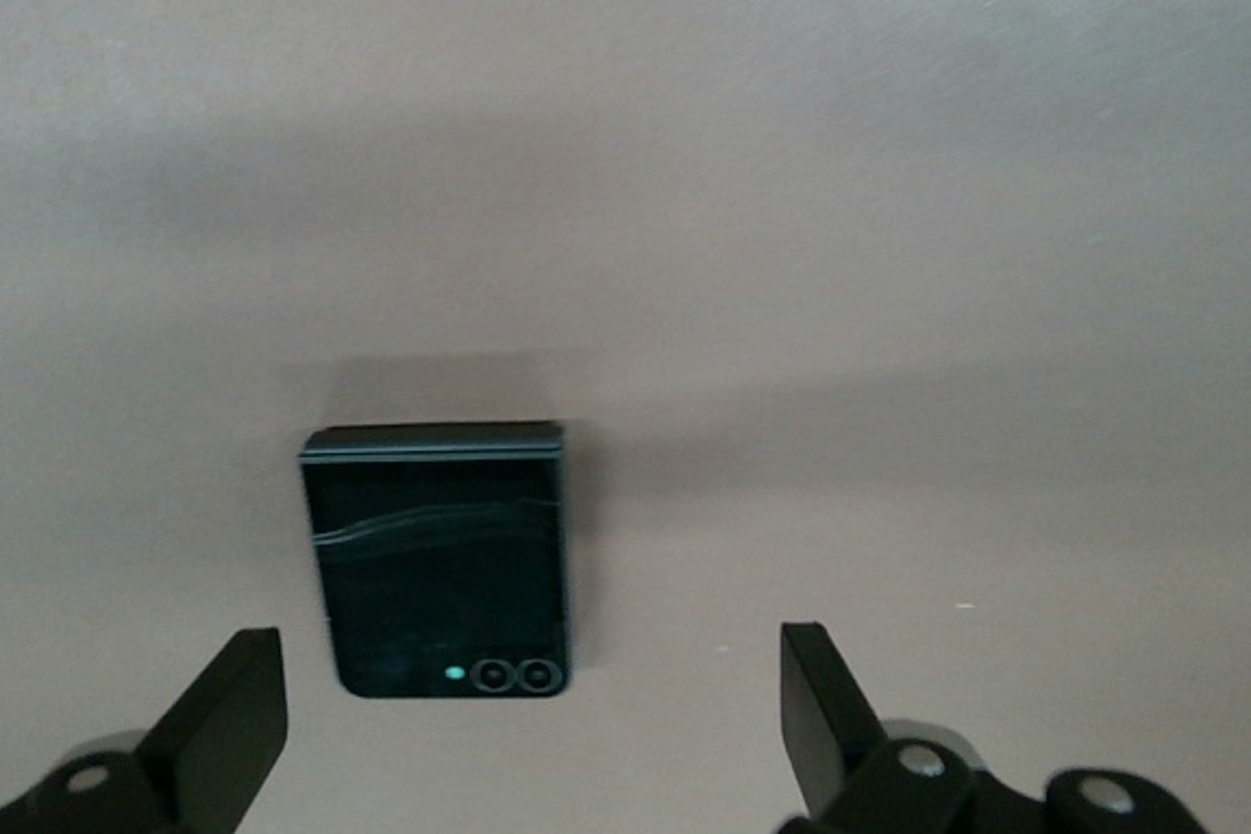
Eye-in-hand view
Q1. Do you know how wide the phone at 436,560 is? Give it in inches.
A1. 2.7 inches.

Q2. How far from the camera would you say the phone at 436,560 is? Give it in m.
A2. 0.232 metres.

